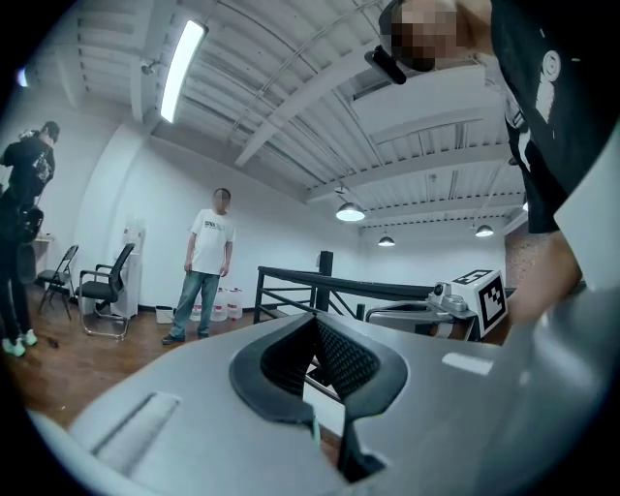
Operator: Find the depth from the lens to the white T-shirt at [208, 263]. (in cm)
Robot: 123.8 centimetres
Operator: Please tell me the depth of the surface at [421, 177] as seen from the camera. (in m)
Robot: 2.333 metres
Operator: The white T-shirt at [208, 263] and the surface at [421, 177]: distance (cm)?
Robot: 366.6 centimetres
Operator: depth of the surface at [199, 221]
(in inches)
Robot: 49.0 inches
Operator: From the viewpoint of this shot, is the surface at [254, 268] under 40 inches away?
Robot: no
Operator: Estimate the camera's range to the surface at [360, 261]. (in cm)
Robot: 494.5 centimetres
